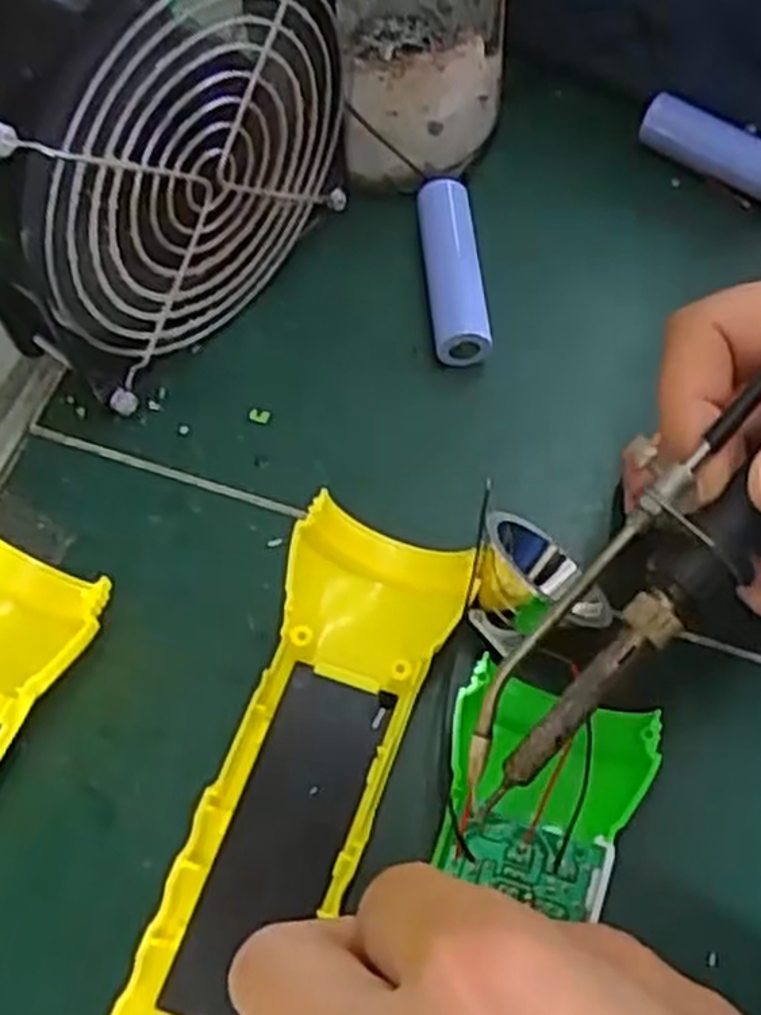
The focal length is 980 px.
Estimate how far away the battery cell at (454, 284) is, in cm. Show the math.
Edge pixels: (439, 178), (466, 368)
Real size ~ 6.4 cm
Apparent size = sqrt((466 - 439)**2 + (368 - 178)**2) = 192 px
Distance from the camera = focal length * real size / apparent size = 980 * 6.4 / 192 = 32.7 cm
